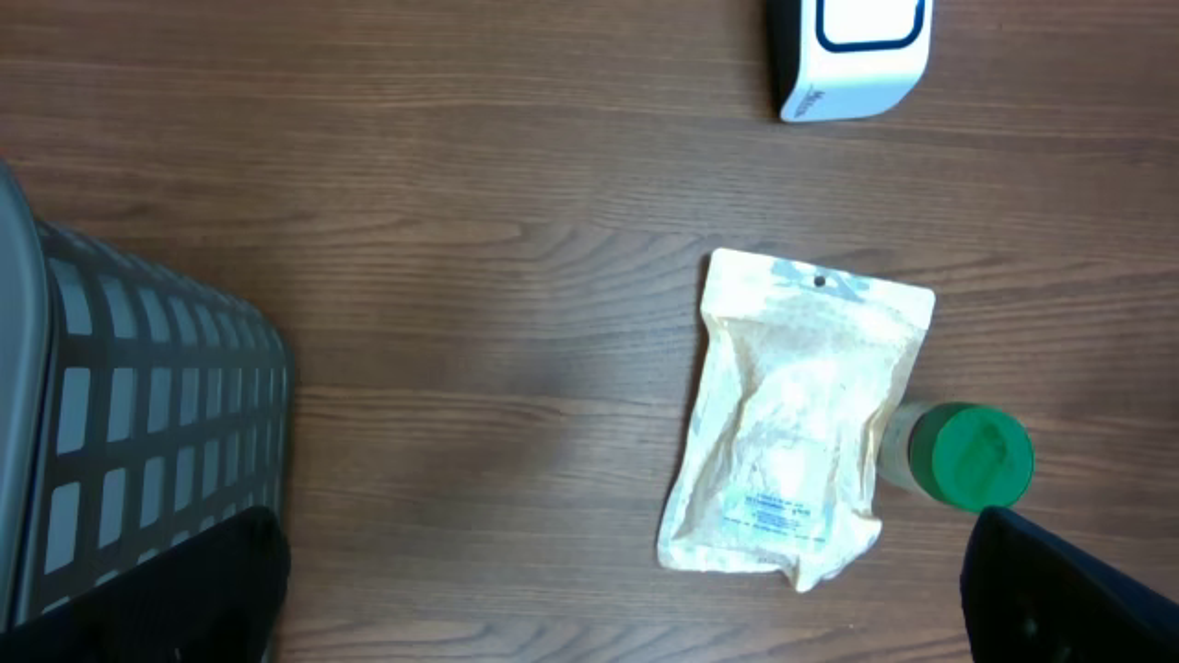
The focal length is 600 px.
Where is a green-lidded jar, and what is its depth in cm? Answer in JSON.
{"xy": [955, 444], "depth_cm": 36.0}
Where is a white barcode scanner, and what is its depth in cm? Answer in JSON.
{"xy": [850, 45], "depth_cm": 38.4}
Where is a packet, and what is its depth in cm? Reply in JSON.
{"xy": [817, 330], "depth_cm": 41.9}
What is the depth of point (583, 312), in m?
0.43
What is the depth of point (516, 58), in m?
0.44
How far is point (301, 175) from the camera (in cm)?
42.3
